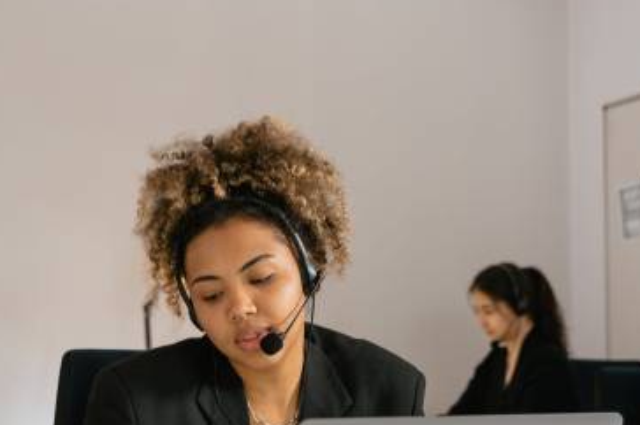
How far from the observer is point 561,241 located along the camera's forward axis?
5.42m

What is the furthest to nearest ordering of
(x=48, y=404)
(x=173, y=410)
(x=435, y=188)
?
(x=435, y=188) → (x=48, y=404) → (x=173, y=410)

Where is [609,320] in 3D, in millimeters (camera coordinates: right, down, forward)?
(1163, 435, 5184)

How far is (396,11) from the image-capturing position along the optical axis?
5167 mm

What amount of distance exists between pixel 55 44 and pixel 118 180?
0.53 metres

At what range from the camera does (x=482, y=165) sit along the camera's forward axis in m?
5.29

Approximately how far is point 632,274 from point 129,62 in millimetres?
2113

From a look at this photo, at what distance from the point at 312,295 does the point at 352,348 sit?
4.8 inches

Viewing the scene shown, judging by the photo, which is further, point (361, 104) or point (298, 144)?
point (361, 104)

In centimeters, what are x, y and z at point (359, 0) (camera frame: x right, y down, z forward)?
(16, -84, 510)

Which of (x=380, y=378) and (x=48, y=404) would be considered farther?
(x=48, y=404)

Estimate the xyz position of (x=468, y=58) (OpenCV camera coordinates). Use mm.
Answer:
(611, -633, 5307)

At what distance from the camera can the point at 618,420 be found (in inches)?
49.1

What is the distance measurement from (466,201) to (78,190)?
5.31 ft

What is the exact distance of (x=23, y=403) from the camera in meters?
4.37

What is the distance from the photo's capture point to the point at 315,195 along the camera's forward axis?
5.86 feet

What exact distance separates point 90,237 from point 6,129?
1.57 feet

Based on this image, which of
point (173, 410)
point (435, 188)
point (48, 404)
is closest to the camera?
point (173, 410)

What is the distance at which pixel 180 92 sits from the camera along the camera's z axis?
4751 millimetres

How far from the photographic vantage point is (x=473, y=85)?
209 inches

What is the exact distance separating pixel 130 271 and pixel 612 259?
1949 millimetres

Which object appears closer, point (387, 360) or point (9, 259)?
point (387, 360)

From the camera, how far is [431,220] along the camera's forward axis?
516cm
